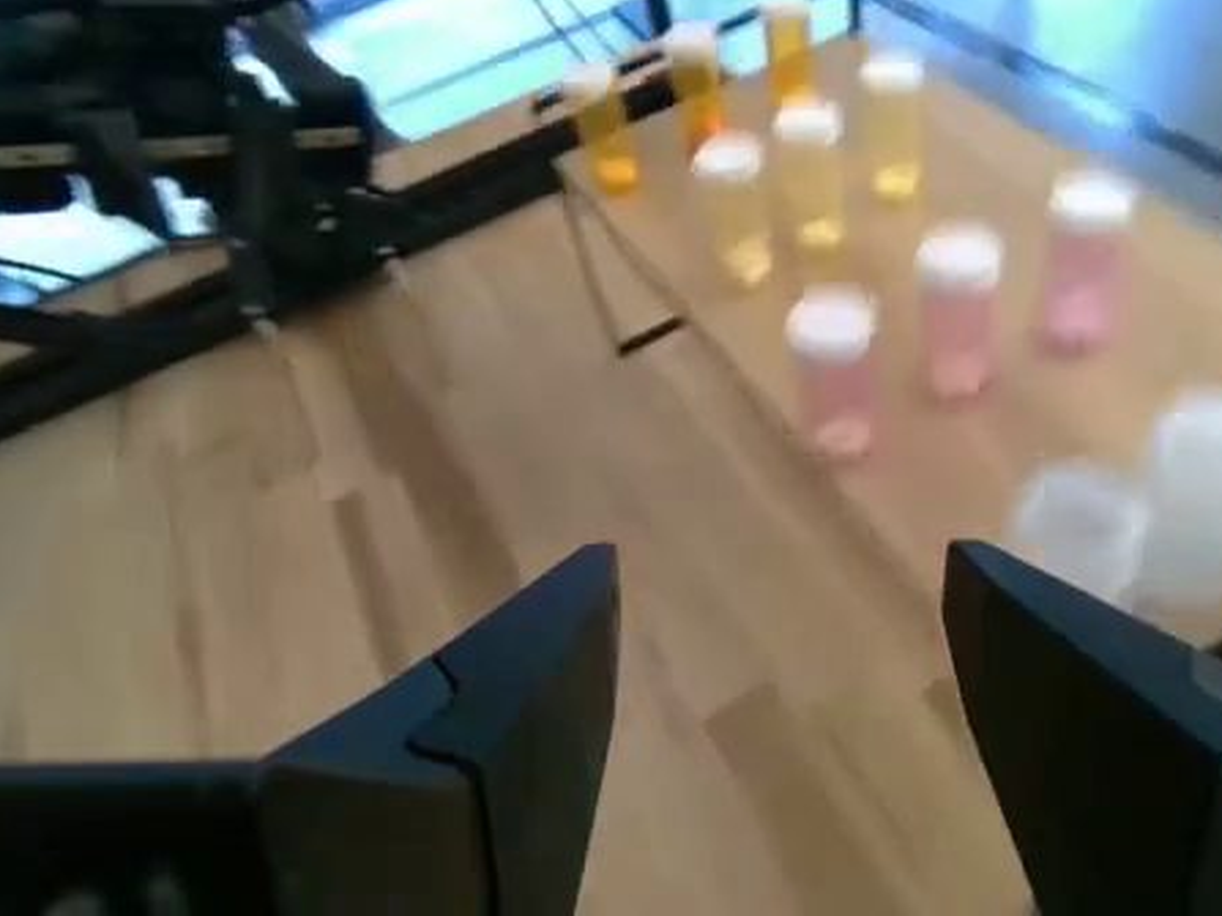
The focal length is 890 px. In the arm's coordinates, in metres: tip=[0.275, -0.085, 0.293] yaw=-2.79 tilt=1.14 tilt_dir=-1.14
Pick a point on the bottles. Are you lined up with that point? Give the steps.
Bottles: at (955, 302)
Spot straight below the gripper: below the image
Offset right in the image ≈ 0.052 m
Offset up in the image ≈ 0.164 m
Image right, in the arm's axes = (cos(yaw), sin(yaw)) = (cos(-2.79), sin(-2.79)) = (-0.939, -0.344)
Image up, in the arm's axes = (-sin(yaw), cos(yaw)) = (0.344, -0.939)
Move = offset right * image right + offset up * image up = 0.052 * (-0.939, -0.344) + 0.164 * (0.344, -0.939) = (0.008, -0.172) m
Target = tip + move = (0.275, -0.085) + (0.008, -0.172) = (0.283, -0.257) m
Distance to move = sqrt(0.008^2 + (-0.172)^2) = 0.172 m
Lined up (within 0.02 m)? 0.172 >= 0.02, so no
